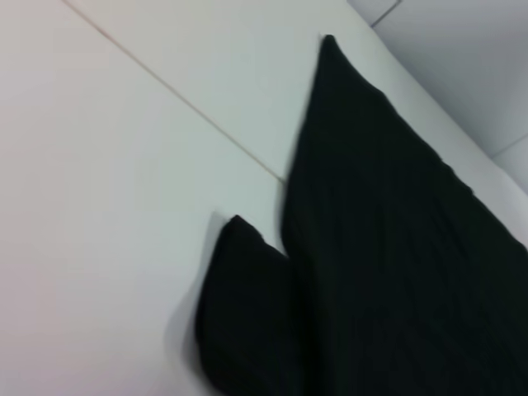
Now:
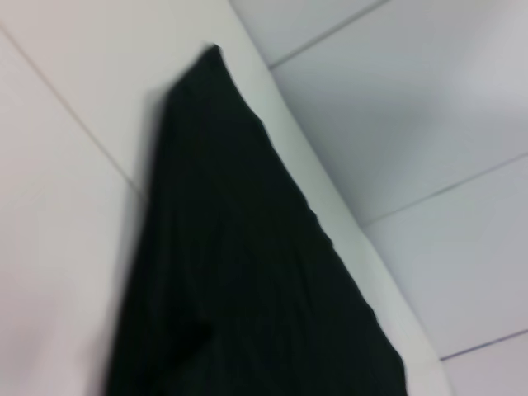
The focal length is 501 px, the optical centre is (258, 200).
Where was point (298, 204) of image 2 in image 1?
[432, 162]
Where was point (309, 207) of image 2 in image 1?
[442, 161]
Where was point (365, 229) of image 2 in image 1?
[496, 160]
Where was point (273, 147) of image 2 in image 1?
[397, 113]
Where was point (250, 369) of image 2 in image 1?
[437, 332]
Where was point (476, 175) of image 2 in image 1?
out of view
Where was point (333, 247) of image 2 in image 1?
[474, 194]
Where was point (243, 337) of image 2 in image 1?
[425, 307]
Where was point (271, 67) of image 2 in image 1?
[372, 25]
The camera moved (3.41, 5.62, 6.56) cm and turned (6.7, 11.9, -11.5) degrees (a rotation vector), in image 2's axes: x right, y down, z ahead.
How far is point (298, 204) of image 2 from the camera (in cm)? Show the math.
Same point in image 1: (432, 162)
Lens distortion: small
Without the rotation = (432, 162) rotated by (-6.7, -11.9, 11.5) degrees = (321, 245)
Parallax in y = 245 − 204 = 41 px
Pixels from centre = 245 − 200 = 45 px
Depth = (focal length × move down − pixels from centre × move ahead) ÷ parallax = (501 × 5.62 − 45 × 6.56) ÷ 41 = (2815.62 − 295.2) ÷ 41 = 2520.42 ÷ 41 = 61.5 cm
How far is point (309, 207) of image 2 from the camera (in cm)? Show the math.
Same point in image 1: (442, 161)
Lens distortion: small
Without the rotation = (442, 161) rotated by (-6.7, -11.9, 11.5) degrees = (330, 245)
Parallax in y = 245 − 207 = 38 px
Pixels from centre = 245 − 200 = 45 px
Depth = (focal length × move down − pixels from centre × move ahead) ÷ parallax = (501 × 5.62 − 45 × 6.56) ÷ 38 = (2815.62 − 295.2) ÷ 38 = 2520.42 ÷ 38 = 66.3 cm
